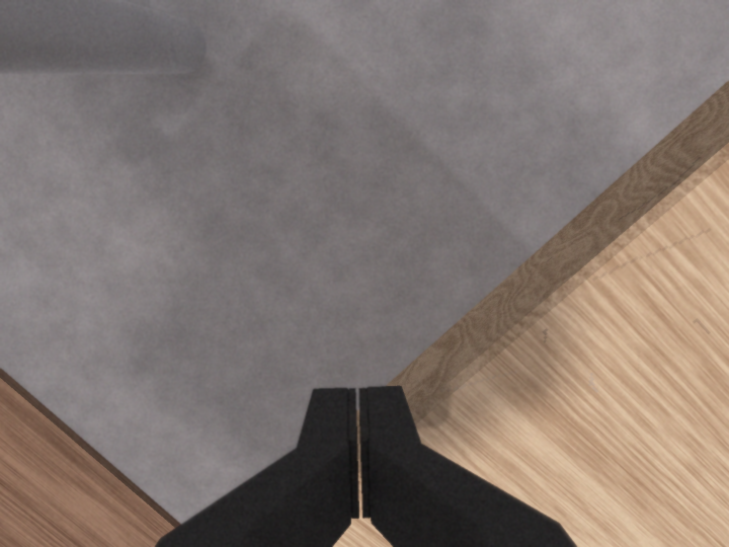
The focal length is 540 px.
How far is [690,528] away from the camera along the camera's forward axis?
15.3cm

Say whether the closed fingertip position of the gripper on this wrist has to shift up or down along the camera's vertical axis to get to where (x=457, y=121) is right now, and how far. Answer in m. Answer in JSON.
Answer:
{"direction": "up", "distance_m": 0.315}

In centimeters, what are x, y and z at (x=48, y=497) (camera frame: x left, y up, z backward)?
(8.5, -6.0, -14.6)

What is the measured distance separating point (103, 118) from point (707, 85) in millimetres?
1092

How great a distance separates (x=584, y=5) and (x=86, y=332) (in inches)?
45.09

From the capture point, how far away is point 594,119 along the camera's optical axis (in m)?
0.991

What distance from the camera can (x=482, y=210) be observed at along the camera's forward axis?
105.1 cm

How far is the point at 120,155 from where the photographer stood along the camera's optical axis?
3.329 ft

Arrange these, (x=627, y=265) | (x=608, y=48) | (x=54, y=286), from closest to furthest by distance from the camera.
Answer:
1. (x=627, y=265)
2. (x=608, y=48)
3. (x=54, y=286)

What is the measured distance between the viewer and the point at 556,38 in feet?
3.099

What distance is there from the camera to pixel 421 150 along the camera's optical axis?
3.317 ft

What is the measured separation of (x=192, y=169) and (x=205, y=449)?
0.641 meters

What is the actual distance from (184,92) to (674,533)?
1.002 m

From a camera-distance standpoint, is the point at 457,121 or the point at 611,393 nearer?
the point at 611,393

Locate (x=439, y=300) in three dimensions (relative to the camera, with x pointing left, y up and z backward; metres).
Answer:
(-0.155, -0.055, -1.117)

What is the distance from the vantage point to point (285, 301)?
3.667 feet

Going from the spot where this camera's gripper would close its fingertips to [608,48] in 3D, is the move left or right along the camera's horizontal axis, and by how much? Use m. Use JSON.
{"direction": "right", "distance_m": 0.428}

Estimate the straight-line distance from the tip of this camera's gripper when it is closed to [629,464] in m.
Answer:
0.076

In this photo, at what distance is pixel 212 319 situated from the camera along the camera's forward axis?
113.2cm

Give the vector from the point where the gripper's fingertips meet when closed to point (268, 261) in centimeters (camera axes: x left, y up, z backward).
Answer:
(19.0, 5.9, -95.9)

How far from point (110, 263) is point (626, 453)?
3.645 ft

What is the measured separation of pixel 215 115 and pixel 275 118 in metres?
0.111

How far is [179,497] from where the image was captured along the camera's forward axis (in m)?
1.296

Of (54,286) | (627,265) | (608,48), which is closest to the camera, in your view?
(627,265)

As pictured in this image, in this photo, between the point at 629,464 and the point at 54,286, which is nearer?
the point at 629,464

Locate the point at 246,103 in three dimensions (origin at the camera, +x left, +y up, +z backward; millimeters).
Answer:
(214, 307, -982)
